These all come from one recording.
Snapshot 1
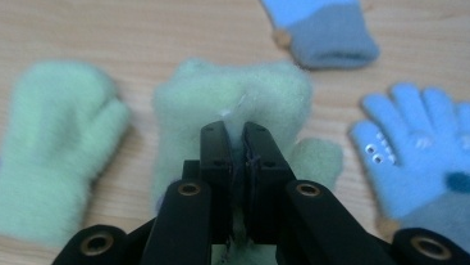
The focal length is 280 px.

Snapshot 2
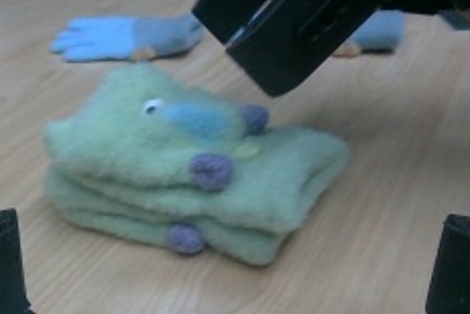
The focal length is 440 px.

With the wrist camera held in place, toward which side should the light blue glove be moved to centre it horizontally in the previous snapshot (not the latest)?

left

